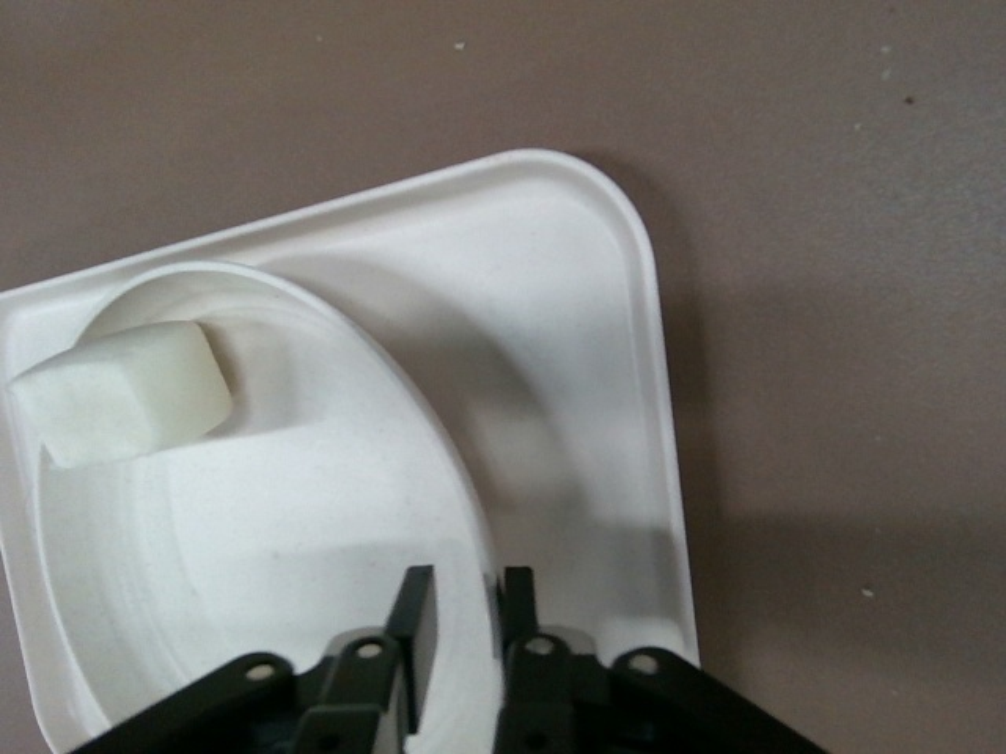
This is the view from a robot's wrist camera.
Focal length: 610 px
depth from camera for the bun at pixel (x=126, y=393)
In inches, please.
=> About 7.0in
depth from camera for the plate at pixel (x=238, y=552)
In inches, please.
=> About 8.8in
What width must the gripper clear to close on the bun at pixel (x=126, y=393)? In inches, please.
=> About 1.5in
